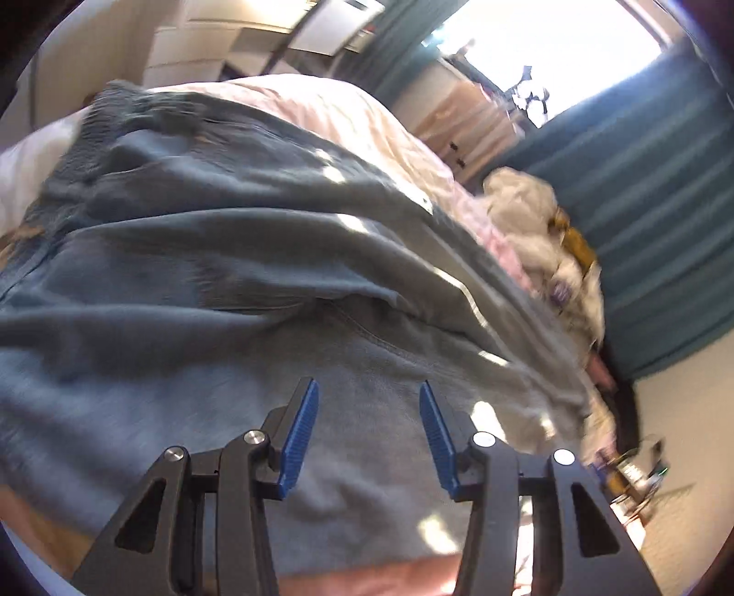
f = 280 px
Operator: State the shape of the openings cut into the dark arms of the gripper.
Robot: Elongated with rounded corners
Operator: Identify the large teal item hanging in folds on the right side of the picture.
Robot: It is a curtain.
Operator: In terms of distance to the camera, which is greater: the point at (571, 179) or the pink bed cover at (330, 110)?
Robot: The point at (571, 179)
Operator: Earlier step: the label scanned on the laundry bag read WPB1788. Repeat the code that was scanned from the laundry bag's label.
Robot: The laundry bag's label read WPB1788.
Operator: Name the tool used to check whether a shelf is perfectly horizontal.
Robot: A spirit level
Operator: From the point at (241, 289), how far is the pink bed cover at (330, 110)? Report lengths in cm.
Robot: Around 35.4 centimetres
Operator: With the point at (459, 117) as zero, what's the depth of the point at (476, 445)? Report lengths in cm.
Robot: Around -94.5 centimetres
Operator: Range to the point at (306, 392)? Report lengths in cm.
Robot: Around 10.2 centimetres
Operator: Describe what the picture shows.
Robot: A gripper with two blue-tipped fingers is held over a large grey cloth spread on a bed, in a room with a bright window and curtains.
